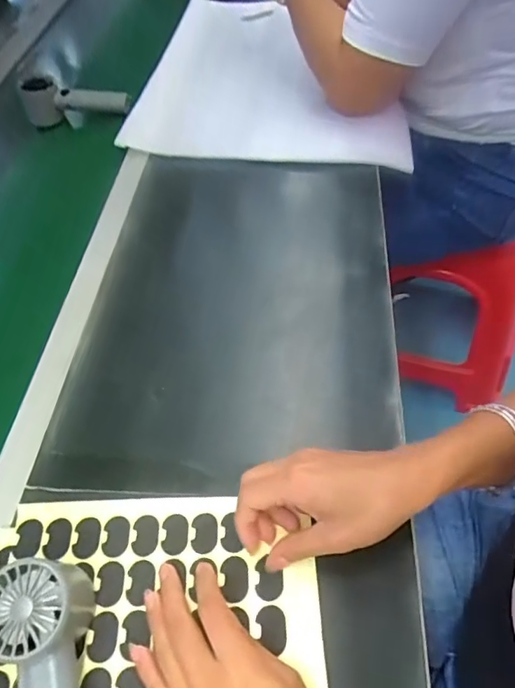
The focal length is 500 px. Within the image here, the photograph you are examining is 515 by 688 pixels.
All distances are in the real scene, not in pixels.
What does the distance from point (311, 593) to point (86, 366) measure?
10.80 inches

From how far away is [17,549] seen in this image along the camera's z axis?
36.6 centimetres

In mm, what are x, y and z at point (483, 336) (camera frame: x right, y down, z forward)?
(488, -16, 1079)

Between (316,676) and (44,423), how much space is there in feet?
0.954

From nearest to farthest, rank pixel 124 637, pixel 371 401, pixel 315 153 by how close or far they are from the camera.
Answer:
pixel 124 637 → pixel 371 401 → pixel 315 153

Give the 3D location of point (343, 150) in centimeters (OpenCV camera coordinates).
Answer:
(14.3, -31.8, 82.6)

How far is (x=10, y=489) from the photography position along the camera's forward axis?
0.400 meters

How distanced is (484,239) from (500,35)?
0.370 meters

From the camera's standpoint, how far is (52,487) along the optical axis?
40.4cm

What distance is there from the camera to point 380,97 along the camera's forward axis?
72.9 centimetres

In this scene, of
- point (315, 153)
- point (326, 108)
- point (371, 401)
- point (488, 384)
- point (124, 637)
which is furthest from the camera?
point (488, 384)

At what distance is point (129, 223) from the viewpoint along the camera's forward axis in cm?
58.3

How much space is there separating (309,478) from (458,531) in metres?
0.230

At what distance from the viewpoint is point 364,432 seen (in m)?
0.423

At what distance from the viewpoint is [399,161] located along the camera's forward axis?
33.84 inches

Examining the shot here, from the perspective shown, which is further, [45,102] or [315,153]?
[315,153]

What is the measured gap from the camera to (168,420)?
445 millimetres

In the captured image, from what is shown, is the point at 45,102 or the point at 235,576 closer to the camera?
the point at 235,576

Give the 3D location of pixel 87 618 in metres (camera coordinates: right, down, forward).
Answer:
(-0.115, 0.185, 0.338)

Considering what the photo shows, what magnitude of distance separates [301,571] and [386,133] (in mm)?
646

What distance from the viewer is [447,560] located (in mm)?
453

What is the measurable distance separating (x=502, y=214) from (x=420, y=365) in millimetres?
416

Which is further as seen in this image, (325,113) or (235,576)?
(325,113)
